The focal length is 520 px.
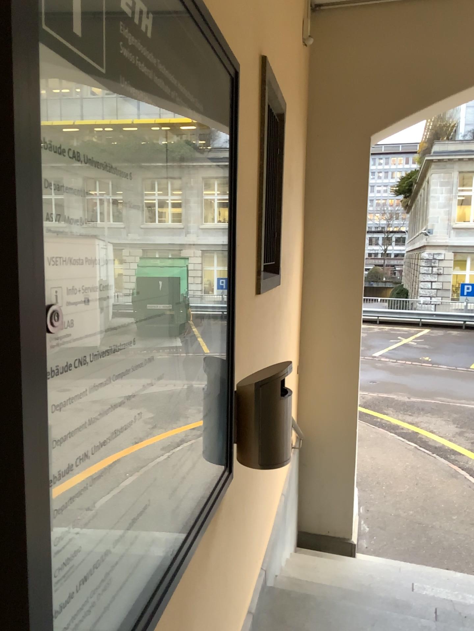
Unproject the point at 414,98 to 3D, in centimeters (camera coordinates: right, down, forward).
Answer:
(126, -149, 369)

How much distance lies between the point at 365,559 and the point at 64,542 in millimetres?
3845

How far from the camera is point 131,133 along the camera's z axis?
803 millimetres

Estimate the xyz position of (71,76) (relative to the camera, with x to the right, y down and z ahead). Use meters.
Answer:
(-0.20, -0.29, 0.65)

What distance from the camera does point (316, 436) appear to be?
411 centimetres

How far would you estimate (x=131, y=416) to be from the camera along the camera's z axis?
2.71 ft

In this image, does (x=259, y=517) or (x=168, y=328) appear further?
(x=259, y=517)

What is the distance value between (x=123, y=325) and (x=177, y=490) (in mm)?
453

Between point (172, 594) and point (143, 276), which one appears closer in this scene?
point (143, 276)

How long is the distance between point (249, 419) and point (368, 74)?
3095mm

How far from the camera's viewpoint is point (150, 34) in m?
0.89

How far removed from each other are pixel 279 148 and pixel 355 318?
6.03 ft

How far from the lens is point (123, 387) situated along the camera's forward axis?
796 mm

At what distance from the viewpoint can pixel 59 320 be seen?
24.0 inches

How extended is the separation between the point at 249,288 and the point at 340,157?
91.9 inches

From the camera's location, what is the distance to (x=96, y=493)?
714 millimetres

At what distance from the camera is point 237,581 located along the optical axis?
6.21ft

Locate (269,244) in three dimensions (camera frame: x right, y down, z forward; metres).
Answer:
(0.16, -0.31, 2.48)

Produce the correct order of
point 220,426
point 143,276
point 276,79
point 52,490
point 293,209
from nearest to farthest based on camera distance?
point 52,490 < point 143,276 < point 220,426 < point 276,79 < point 293,209

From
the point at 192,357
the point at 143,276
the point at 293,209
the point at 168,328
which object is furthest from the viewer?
the point at 293,209

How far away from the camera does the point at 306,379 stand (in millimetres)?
4090

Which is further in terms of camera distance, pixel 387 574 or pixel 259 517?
pixel 387 574

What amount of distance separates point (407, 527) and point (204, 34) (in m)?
4.73
